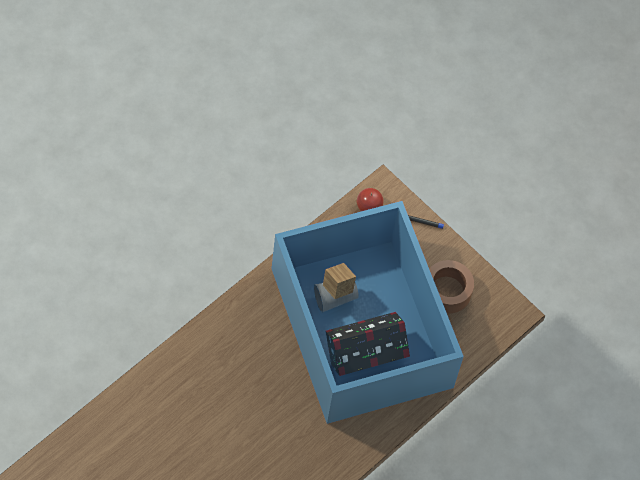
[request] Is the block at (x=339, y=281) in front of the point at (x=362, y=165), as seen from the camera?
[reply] Yes.
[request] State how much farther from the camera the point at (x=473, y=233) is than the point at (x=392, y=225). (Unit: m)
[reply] The point at (x=473, y=233) sits deeper in the scene than the point at (x=392, y=225), by 0.94 m.
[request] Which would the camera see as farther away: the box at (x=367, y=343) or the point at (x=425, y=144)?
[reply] Comparing the point at (x=425, y=144) and the box at (x=367, y=343), the more distant object is the point at (x=425, y=144).
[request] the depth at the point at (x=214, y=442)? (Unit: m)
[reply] Seen from the camera, the point at (x=214, y=442) lies at a depth of 4.58 m.
